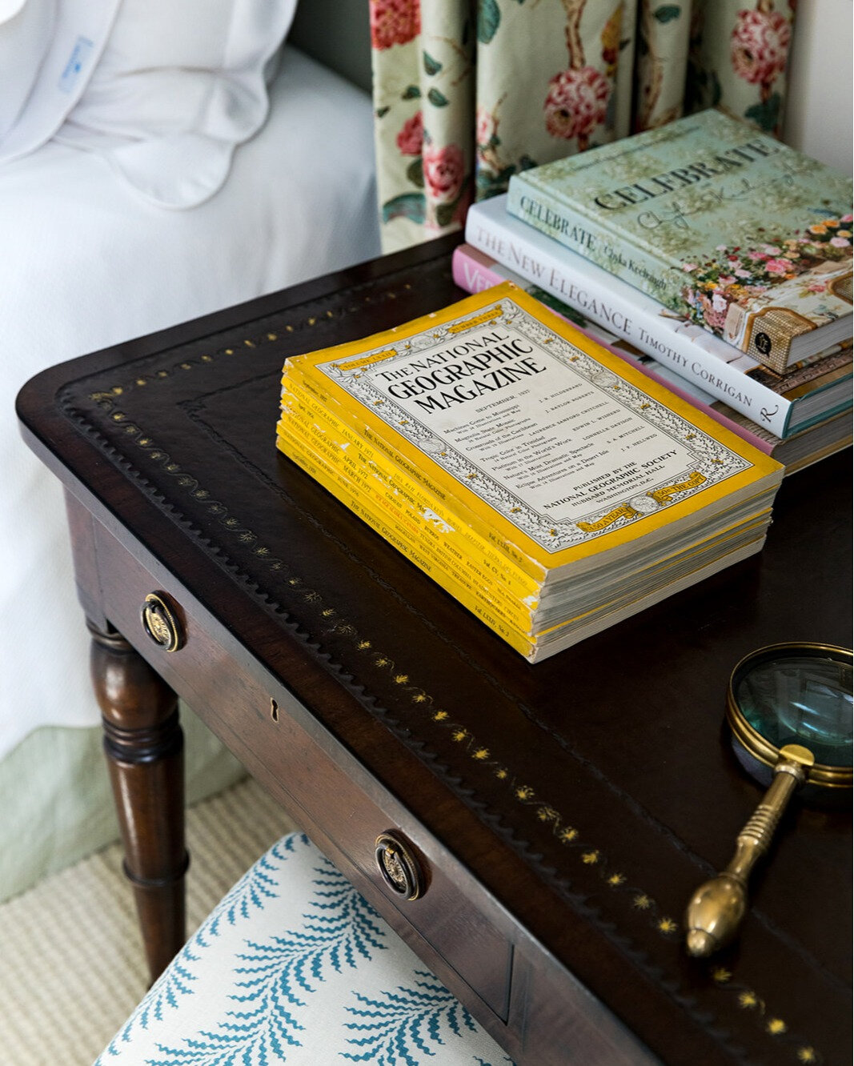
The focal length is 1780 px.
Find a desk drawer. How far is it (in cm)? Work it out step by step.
Position in the image: (312, 779)
Edge pixels: (95, 523), (509, 1001)
Apparent size = √((509 − 95)² + (1001 − 523)²) = 632 px
Real size ≈ 41.7 cm
Depth = focal length × real size / apparent size = 1780 × 41.7 / 632 = 117.4 cm
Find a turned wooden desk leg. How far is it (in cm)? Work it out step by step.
Position in the image: (145, 788)
Edge pixels: (119, 635), (164, 967)
Apparent size = √((164 − 119)² + (967 − 635)²) = 335 px
Real size ≈ 27.9 cm
Depth = focal length × real size / apparent size = 1780 × 27.9 / 335 = 148.2 cm
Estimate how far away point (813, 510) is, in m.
1.251
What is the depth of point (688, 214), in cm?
133.8
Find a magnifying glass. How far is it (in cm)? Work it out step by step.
Position in the image: (782, 759)
Edge pixels: (707, 955), (820, 644)
Apparent size = √((820 − 707)² + (955 − 644)²) = 331 px
Real size ≈ 19.6 cm
Depth = focal length × real size / apparent size = 1780 × 19.6 / 331 = 105.4 cm
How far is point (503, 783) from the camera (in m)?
1.056
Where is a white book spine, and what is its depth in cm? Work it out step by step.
Position in the image: (625, 312)
Edge pixels: (468, 214), (788, 418)
Apparent size = √((788 − 468)² + (418 − 214)²) = 379 px
Real size ≈ 28.0 cm
Depth = focal length × real size / apparent size = 1780 × 28.0 / 379 = 131.5 cm
